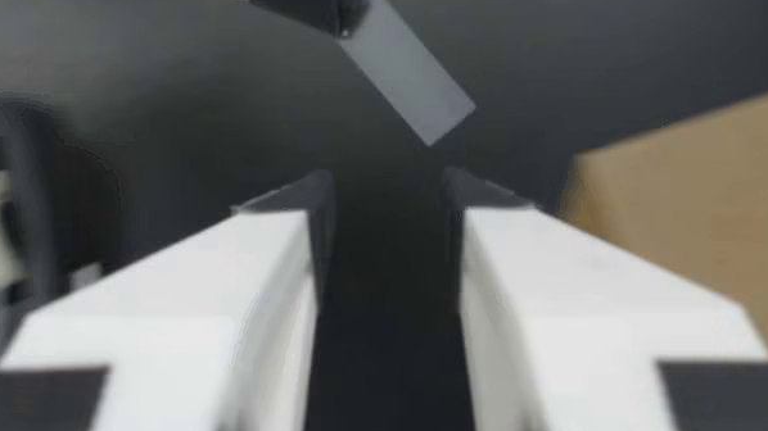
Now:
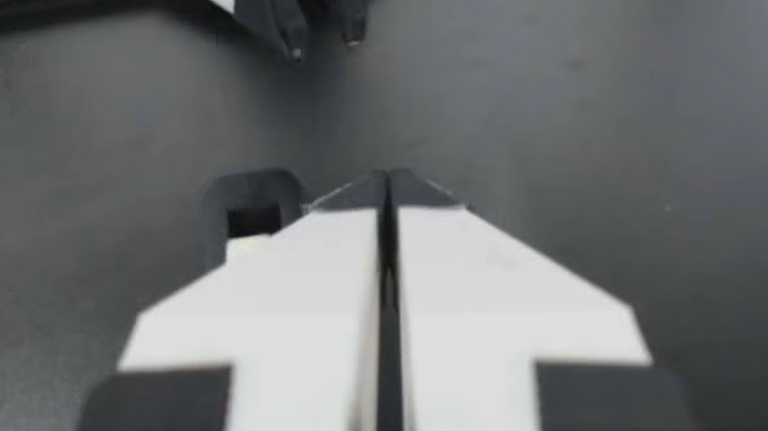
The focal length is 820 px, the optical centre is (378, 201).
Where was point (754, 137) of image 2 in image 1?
out of view
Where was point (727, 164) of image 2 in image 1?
[498, 4]
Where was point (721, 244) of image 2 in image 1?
[487, 101]
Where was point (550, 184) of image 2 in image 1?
[313, 50]
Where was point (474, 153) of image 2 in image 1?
[233, 22]
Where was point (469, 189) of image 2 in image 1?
[228, 67]
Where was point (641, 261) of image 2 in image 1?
[406, 131]
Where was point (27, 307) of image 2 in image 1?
out of view
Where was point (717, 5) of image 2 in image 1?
out of view
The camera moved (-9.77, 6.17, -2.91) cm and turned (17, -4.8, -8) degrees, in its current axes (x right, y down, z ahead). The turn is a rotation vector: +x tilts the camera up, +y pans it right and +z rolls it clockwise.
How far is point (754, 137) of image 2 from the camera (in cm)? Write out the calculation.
Match in image 1: out of view, so can't triangulate
Estimated depth: about 49.9 cm
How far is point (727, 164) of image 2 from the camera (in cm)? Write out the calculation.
Match in image 1: (498, 4)
Lens distortion: small
With the camera's turn undone = (498, 4) rotated by (-17, 4.8, 8) degrees = (575, 272)
Disparity in x = 575 - 727 = -152 px
Pixels from centre = 575 - 378 = 197 px
Depth = (focal length * move right - pixels from centre * move ahead) / disparity = (820 * (-9.77) - 197 * (-2.91)) / (-152) = (-8011.4 - (-573.27)) / (-152) = -7438.13 / (-152) = 48.9 cm
